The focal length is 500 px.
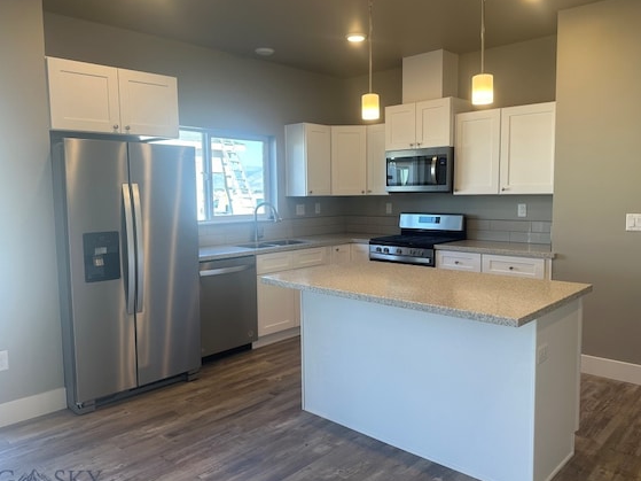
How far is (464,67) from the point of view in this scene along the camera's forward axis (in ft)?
15.8

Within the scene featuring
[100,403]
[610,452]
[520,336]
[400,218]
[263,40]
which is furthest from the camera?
[400,218]

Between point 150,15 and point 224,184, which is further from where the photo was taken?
point 224,184

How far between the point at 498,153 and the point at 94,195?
319 cm

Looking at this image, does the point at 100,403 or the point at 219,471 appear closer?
the point at 219,471

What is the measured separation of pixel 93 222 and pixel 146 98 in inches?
39.2

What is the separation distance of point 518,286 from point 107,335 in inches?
100

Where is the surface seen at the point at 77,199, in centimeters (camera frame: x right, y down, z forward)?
(-149, -25, 308)

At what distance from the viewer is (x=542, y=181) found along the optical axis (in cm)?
400

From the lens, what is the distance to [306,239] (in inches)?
208

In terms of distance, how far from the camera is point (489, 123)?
4301 millimetres

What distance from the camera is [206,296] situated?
4.02m

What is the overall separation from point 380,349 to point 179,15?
280 centimetres

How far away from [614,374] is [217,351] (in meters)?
3.05

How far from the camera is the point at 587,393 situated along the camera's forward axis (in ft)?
11.1

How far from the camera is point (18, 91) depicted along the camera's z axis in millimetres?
3033

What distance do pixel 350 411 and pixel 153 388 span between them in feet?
4.95

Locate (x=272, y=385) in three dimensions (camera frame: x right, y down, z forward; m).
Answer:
(-0.35, 1.05, 3.64)

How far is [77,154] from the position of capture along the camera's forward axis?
3.05m

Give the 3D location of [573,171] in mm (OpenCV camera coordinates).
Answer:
(1904, -517, 3692)

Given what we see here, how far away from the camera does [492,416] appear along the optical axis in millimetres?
2323

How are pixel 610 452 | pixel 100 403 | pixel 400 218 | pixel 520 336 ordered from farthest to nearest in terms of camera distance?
pixel 400 218, pixel 100 403, pixel 610 452, pixel 520 336

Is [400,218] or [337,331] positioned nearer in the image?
[337,331]
